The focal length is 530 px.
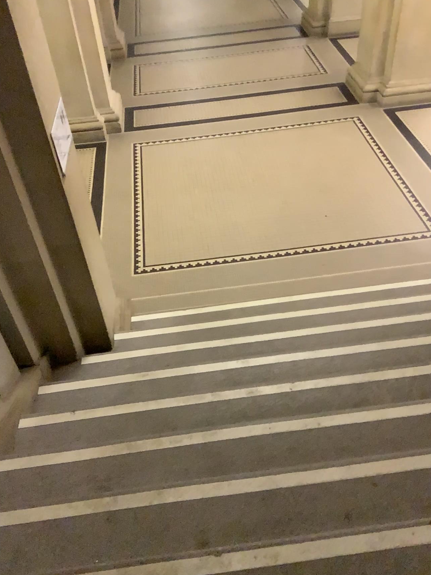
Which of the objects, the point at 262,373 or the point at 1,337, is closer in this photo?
the point at 1,337

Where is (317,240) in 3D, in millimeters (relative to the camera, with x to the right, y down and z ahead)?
(910, -423, 4715)

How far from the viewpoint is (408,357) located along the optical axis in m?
2.84

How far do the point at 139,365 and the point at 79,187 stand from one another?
108cm

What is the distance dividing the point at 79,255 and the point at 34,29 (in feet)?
3.97

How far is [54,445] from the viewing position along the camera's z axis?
2.31 metres

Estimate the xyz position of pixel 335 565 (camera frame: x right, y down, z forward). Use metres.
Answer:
(0.35, 0.81, 1.55)

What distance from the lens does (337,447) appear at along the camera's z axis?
2.14 m

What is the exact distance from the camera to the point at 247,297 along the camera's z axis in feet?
13.7

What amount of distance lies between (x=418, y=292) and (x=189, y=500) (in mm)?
2583

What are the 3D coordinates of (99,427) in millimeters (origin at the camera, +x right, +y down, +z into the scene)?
(-533, 647, 2442)

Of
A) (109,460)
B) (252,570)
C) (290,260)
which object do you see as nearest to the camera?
(252,570)

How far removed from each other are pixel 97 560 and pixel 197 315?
7.36 feet

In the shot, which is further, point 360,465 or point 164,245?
point 164,245

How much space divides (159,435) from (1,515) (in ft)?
2.33

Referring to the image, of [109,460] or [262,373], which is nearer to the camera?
[109,460]

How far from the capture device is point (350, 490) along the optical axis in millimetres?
1880

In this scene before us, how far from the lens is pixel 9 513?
188 cm

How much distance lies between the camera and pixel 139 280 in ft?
14.8

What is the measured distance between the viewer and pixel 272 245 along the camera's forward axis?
471 centimetres

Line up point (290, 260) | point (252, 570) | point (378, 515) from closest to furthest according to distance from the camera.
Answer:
point (252, 570)
point (378, 515)
point (290, 260)

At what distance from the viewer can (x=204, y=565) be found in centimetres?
157

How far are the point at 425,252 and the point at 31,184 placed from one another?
326cm
